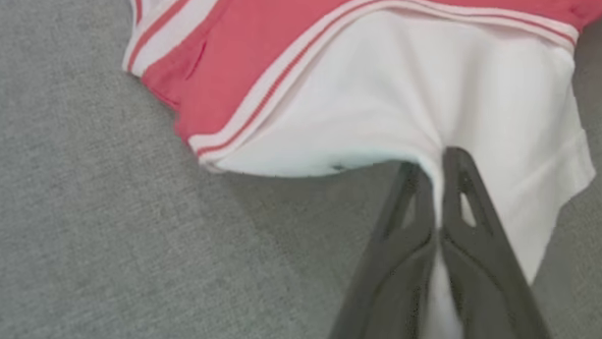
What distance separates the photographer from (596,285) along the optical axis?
0.183 meters

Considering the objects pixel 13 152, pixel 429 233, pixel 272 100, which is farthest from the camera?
pixel 13 152

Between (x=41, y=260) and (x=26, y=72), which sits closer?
(x=41, y=260)

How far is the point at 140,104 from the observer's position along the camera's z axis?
0.219 metres

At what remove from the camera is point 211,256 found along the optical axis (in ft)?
0.633

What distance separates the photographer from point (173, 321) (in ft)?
0.610

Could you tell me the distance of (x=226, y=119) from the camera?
0.579 ft

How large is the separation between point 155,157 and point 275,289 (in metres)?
0.069

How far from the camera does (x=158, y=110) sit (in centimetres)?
21.7

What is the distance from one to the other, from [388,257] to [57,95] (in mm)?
186

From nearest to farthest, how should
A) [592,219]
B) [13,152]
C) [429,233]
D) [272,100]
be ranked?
[429,233] → [272,100] → [592,219] → [13,152]

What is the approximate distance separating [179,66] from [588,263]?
0.604 ft

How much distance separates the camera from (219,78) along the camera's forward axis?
19.9cm

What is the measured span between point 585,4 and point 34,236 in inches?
9.40

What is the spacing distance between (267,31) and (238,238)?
8.3 centimetres

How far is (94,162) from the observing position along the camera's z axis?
21.0 centimetres

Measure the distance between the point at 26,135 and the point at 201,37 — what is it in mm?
73

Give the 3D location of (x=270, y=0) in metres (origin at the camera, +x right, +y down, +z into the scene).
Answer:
(-0.013, -0.073, 0.220)

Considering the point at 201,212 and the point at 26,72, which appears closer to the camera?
the point at 201,212

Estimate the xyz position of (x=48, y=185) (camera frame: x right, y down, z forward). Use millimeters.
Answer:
(-88, 5, 207)

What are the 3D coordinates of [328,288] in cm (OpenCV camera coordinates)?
(1.0, 4.3, 18.6)

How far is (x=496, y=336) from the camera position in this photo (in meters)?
0.063
